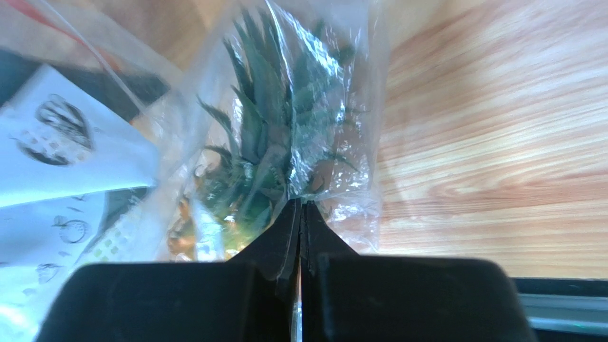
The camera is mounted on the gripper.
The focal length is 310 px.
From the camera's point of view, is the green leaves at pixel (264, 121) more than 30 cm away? nope
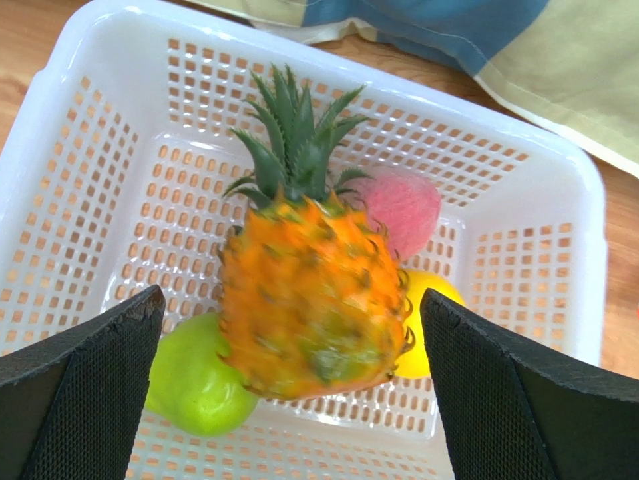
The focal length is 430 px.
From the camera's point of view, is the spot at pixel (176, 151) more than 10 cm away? yep
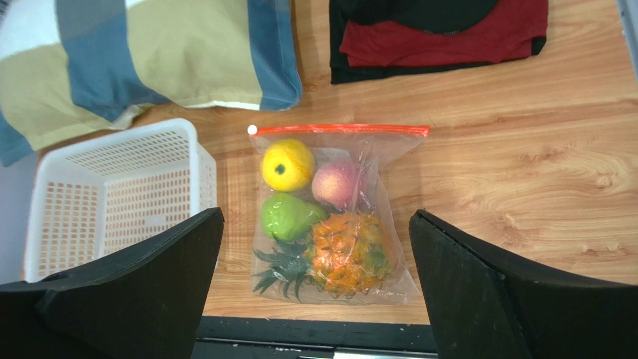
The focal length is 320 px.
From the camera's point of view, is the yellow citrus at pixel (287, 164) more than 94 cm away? nope
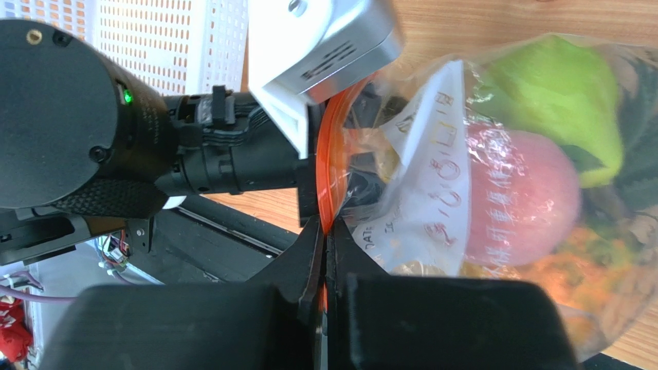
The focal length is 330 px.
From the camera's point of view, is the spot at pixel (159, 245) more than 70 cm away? nope
